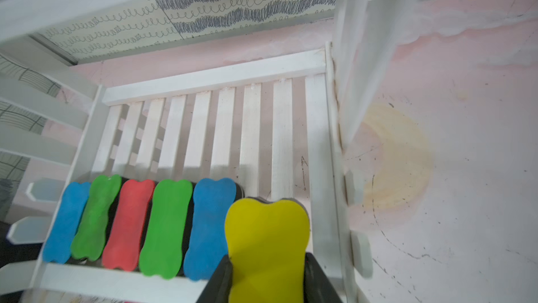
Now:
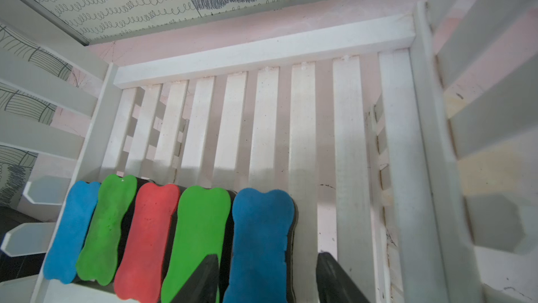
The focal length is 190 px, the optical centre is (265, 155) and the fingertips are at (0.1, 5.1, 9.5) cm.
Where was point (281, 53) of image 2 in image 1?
[235, 77]
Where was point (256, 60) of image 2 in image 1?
[216, 83]
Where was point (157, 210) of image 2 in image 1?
[137, 200]
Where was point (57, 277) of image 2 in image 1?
[54, 259]
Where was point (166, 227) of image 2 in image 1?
[143, 211]
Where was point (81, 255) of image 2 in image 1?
[75, 239]
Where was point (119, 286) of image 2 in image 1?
[107, 258]
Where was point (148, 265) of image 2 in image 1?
[129, 241]
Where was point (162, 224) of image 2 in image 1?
[141, 209]
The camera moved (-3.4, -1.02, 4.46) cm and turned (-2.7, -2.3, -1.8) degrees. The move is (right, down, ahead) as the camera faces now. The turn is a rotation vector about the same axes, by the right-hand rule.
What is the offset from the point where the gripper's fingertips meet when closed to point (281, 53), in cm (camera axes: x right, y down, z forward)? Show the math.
Same point in image 1: (235, 77)
Lens distortion: small
With the camera's turn undone = (235, 77) rotated by (2.7, 2.3, 1.8) degrees = (245, 66)
Parallax in x = 245 - 281 = -36 px
Pixels from centre = 245 - 265 = -20 px
Depth = (focal length * move right - pixels from centre * move ahead) / parallax = (190 * (-3.4) - (-20) * 4.46) / (-36) = (-646 - (-89.2)) / (-36) = -556.8 / (-36) = 15.5 cm
Right of the camera: about 1.3 cm
Down from the camera: about -7.7 cm
From the fingertips = (right, down, depth) - fingertips = (1.3, -7.7, 15.5) - (0.1, 5.1, 9.5) = (1.2, -12.8, 6.0) cm
Between the fingers? no
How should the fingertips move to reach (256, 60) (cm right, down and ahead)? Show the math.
Same point in image 1: (216, 83)
Lens distortion: small
With the camera's turn undone = (216, 83) rotated by (2.7, 2.3, 1.8) degrees = (226, 72)
Parallax in x = 226 - 256 = -30 px
Pixels from centre = 226 - 265 = -39 px
Depth = (focal length * move right - pixels from centre * move ahead) / parallax = (190 * (-3.4) - (-39) * 4.46) / (-30) = (-646 - (-173.94)) / (-30) = -472.06 / (-30) = 15.7 cm
Right of the camera: about -0.8 cm
Down from the camera: about -7.2 cm
From the fingertips = (right, down, depth) - fingertips = (-0.8, -7.2, 15.7) - (0.1, 5.1, 9.5) = (-0.9, -12.3, 6.2) cm
Between the fingers? no
